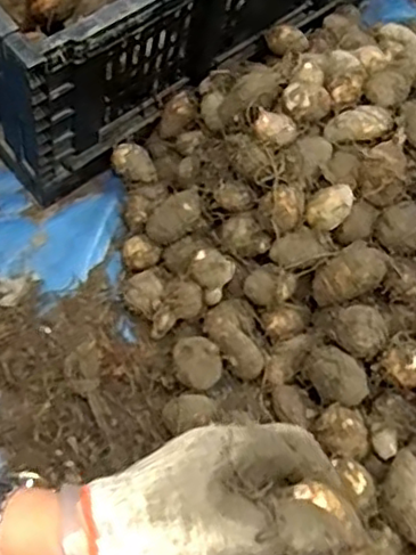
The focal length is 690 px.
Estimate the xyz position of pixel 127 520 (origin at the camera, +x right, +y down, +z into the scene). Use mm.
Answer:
(-37, 108, 341)

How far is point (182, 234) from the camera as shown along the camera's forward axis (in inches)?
24.44

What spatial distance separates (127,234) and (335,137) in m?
0.21

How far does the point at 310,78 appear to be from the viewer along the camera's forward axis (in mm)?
586

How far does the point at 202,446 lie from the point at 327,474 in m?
0.07

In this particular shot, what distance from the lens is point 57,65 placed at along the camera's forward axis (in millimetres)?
502

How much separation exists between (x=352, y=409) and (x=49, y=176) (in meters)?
0.33

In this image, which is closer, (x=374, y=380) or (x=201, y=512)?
(x=201, y=512)

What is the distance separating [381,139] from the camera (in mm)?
583

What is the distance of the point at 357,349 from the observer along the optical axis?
21.68 inches

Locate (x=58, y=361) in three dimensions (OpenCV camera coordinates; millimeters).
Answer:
(-125, 67, 602)

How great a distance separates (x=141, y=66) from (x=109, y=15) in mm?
119

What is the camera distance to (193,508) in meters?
0.34

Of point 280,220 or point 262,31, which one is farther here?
point 262,31

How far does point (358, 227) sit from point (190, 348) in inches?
6.81

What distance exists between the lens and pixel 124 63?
0.59m

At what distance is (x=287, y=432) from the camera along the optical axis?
379 mm

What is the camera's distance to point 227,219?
61.1 cm

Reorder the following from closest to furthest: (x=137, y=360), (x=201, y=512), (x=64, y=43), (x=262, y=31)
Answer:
(x=201, y=512)
(x=64, y=43)
(x=137, y=360)
(x=262, y=31)

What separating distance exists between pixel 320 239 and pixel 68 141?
9.77 inches

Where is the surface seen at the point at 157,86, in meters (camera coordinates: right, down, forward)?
(-0.050, -0.192, 0.672)

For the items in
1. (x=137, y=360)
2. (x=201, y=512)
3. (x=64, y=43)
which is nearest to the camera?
(x=201, y=512)
